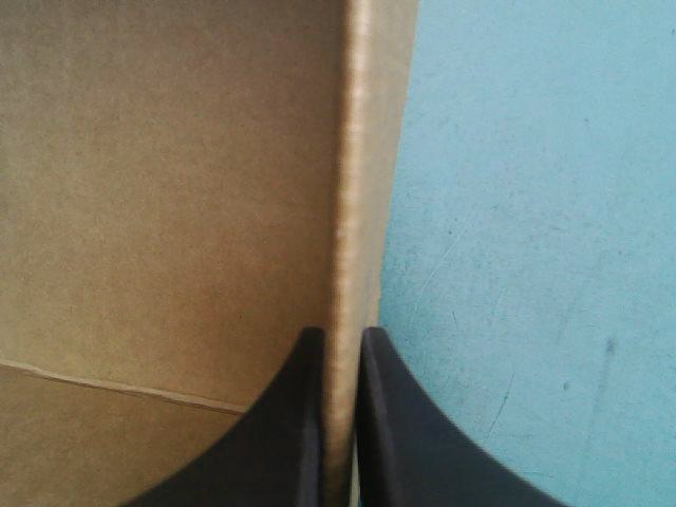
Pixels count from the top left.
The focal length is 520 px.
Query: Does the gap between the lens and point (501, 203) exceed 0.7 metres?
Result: No.
